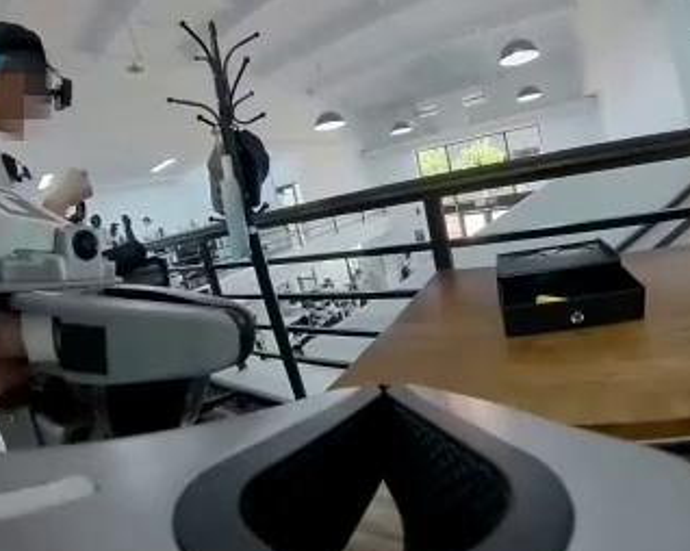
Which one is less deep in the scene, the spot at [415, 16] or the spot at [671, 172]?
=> spot at [671, 172]
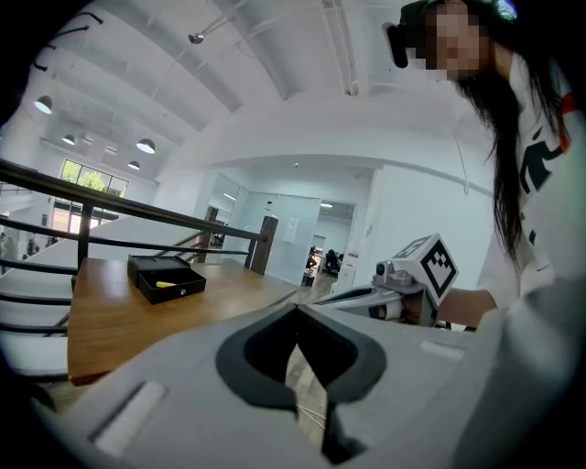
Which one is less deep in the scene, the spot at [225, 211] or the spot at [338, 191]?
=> spot at [338, 191]
